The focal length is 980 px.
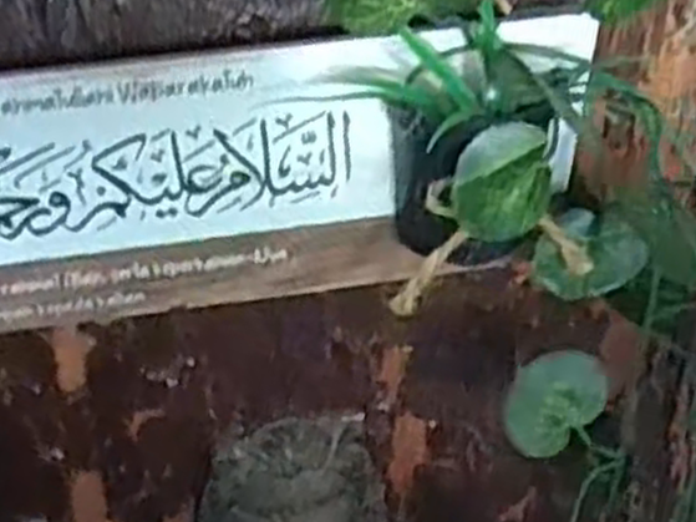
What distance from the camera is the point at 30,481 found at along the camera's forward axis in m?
0.317

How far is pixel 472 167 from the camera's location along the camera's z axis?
0.262 metres

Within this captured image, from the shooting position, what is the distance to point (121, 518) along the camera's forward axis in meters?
0.335

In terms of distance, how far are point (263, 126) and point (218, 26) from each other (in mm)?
30

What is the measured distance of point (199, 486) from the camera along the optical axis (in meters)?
0.335

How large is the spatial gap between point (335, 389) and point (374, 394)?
0.014 m

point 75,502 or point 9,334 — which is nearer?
point 9,334

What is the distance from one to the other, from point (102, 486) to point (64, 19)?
159mm

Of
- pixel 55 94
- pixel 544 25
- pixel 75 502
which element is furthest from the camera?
pixel 75 502

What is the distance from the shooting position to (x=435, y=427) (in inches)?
13.88

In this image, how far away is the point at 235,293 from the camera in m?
0.300

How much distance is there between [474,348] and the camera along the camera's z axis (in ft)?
1.120

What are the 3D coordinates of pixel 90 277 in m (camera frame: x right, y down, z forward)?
(-0.076, 0.005, 0.283)

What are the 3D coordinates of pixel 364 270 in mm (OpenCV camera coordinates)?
(5, 3, 307)

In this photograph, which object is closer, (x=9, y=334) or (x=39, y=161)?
(x=39, y=161)

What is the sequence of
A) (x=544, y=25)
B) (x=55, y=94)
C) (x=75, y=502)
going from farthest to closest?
(x=75, y=502)
(x=544, y=25)
(x=55, y=94)

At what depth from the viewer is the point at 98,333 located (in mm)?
300

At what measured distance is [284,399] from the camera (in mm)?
330

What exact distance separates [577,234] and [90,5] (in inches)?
5.94

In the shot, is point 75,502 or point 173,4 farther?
point 75,502

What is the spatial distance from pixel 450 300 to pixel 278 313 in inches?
2.22

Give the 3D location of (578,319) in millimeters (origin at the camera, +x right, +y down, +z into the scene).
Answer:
(77, 20, 347)

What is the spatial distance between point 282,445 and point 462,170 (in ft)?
0.391
